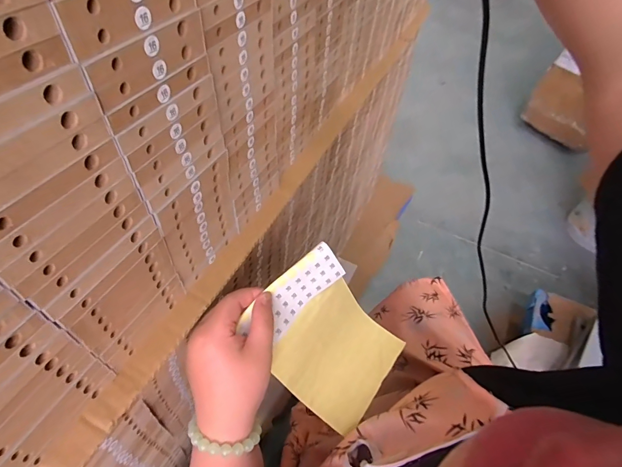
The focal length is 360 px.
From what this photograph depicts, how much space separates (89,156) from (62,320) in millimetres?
95

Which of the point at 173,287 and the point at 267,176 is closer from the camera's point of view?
the point at 173,287

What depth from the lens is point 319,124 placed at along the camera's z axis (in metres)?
0.478

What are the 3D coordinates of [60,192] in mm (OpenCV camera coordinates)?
(-120, -20, 168)

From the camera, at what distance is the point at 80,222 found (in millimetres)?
185

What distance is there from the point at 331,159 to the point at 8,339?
48.4 cm

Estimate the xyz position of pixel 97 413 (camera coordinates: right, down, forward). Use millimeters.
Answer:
(-153, 129, 250)

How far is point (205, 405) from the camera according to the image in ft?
0.964

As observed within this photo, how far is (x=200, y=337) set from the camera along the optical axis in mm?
295

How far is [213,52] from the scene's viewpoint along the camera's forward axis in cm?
23.3

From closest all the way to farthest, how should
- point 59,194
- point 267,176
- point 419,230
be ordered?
point 59,194 < point 267,176 < point 419,230

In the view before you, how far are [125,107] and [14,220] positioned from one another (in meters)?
0.075

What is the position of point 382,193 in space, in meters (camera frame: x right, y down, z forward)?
(0.233, -0.130, 1.199)

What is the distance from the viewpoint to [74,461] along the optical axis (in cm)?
23.2

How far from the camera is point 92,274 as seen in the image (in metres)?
0.208

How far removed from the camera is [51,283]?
0.184 metres

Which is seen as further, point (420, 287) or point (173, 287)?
point (420, 287)

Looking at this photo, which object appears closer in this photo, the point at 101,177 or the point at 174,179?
the point at 101,177

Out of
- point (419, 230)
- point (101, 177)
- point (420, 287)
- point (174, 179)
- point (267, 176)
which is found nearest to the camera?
point (101, 177)

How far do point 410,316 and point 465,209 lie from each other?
2.928 feet

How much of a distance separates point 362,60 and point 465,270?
2.864 ft

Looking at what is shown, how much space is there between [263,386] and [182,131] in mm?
215

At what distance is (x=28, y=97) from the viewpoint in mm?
143
